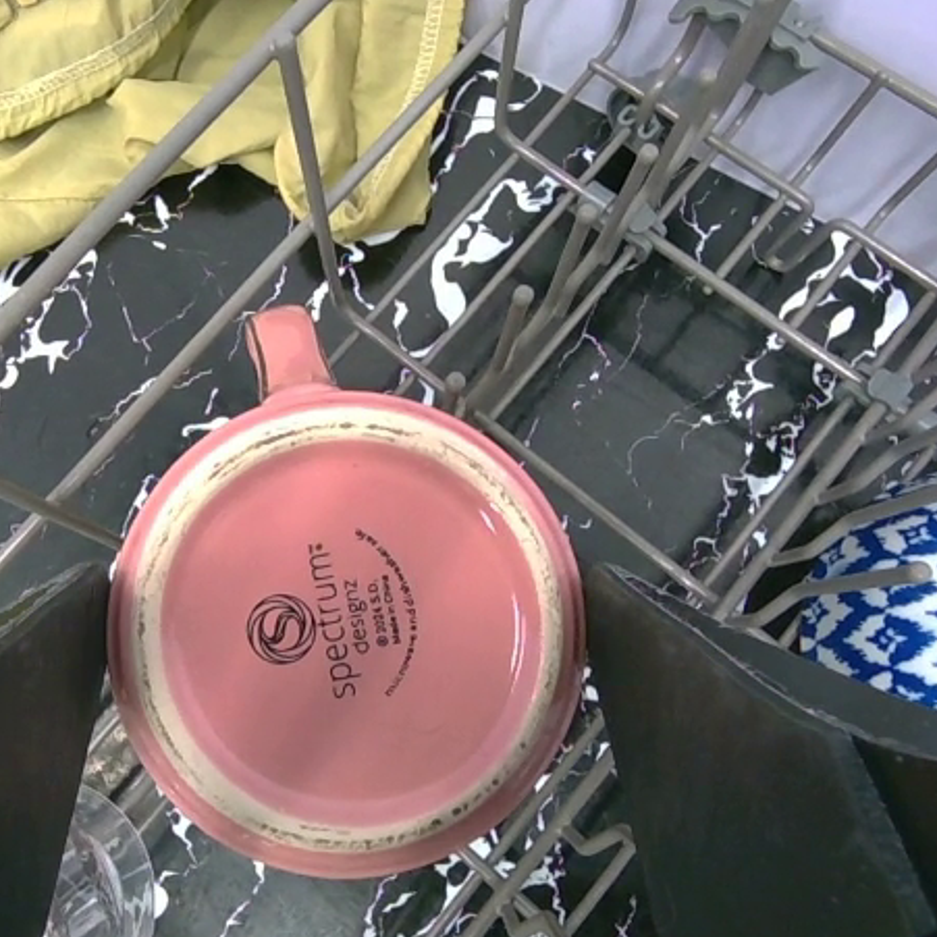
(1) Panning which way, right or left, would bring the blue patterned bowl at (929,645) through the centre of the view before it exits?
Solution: right
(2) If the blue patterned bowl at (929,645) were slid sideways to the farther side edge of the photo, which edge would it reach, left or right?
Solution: left
